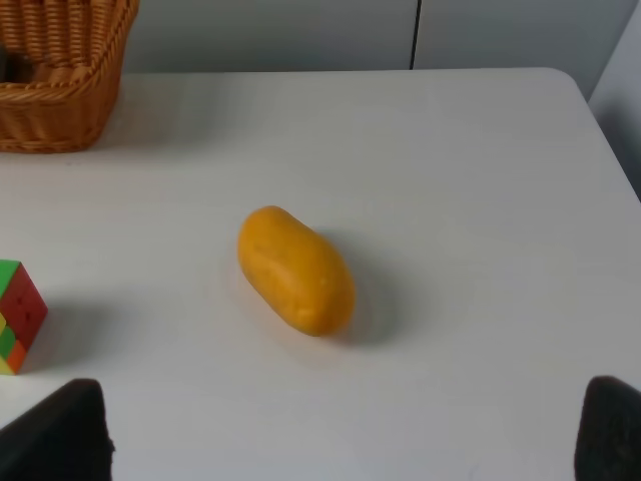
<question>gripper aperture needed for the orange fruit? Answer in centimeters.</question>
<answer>Maybe 6.1 centimeters.</answer>
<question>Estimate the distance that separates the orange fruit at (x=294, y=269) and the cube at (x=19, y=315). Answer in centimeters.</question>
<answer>Approximately 18.5 centimeters.</answer>
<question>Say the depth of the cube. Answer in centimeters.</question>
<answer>It's about 40.9 centimeters away.</answer>
